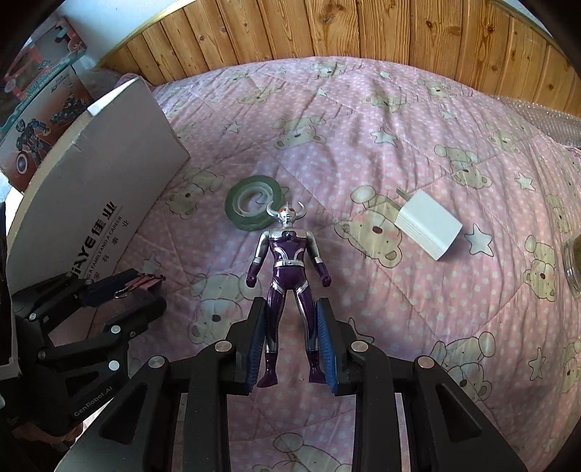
1. Estimate the true distance between point <363, 199> and point <387, 145>. Measure in inches.
2.9 in.
2. Which of these two is further from the camera: point <233, 287>, point <210, 411>?
Point <233, 287>.
3. what depth is point <312, 198> at
Measure in inches.
6.7 in.
4. If I drew a straight line from point <322, 250> to point <312, 198>, how long would it be (inches)?
1.8 in.
5. For this image, determine the depth of point <363, 199>. Measure in inches.
6.4 in.
6. Depth ordering question: point <330, 153> in front of point <322, 250> relative to the camera? (yes/no)
No.
7. If I'm looking through this camera, how far away is point <387, 145> (inches)?
7.2 in.
